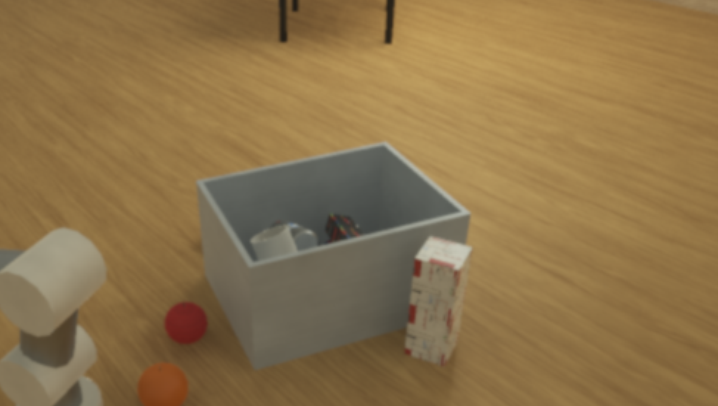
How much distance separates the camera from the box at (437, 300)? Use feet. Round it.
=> 4 feet.
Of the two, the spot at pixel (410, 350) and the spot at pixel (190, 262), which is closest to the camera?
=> The spot at pixel (410, 350).
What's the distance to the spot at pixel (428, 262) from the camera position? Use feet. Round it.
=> 4 feet.
